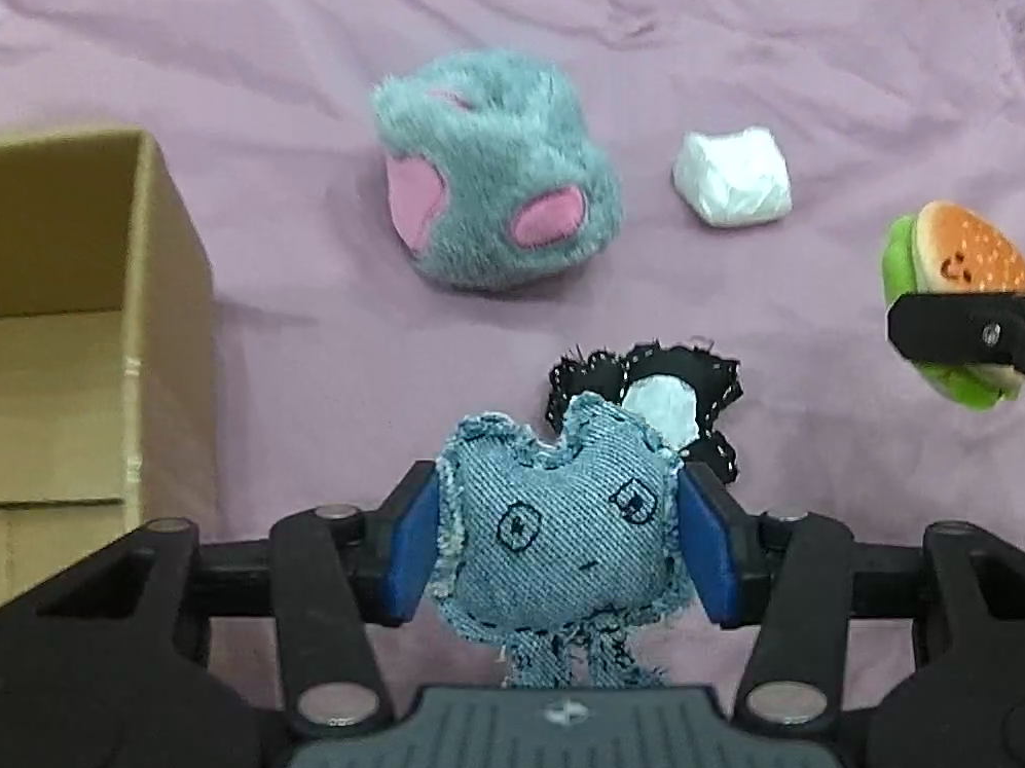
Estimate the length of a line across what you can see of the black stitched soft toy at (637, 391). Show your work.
Actual span ≈ 5.8 cm
Edges: (555, 366), (718, 416)
Span in pixels = √((718 − 555)² + (416 − 366)²) = 170 px
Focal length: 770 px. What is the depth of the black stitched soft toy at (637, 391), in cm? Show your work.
Distance = focal length × actual span / span in pixels = 770 × 5.8 / 170 = 26.3 cm
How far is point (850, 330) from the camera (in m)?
0.304
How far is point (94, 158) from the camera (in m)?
0.175
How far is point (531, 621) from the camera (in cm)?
13.2
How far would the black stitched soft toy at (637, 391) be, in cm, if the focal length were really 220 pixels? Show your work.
Distance = focal length × actual span / span in pixels = 220 × 5.8 / 170 = 7.5 cm
